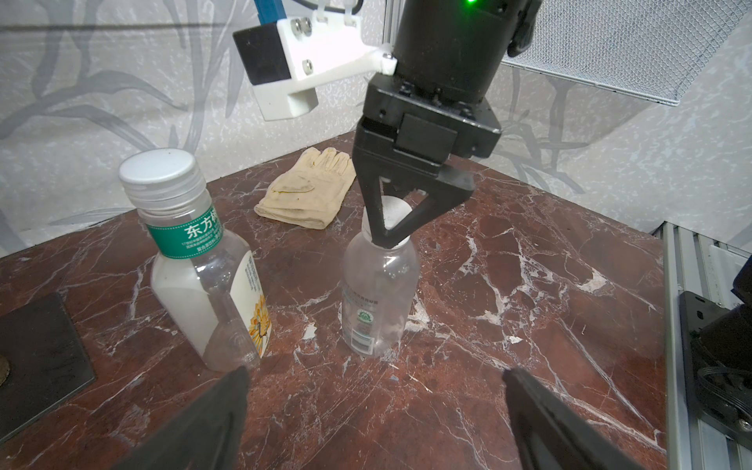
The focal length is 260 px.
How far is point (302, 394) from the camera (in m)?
0.26
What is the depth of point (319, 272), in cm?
37.3
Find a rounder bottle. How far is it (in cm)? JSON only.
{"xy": [380, 284], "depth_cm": 22.1}
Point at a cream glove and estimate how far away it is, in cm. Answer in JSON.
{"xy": [310, 187], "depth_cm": 50.9}
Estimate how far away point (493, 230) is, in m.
0.47
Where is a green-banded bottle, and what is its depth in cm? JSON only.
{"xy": [204, 277], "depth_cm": 19.0}
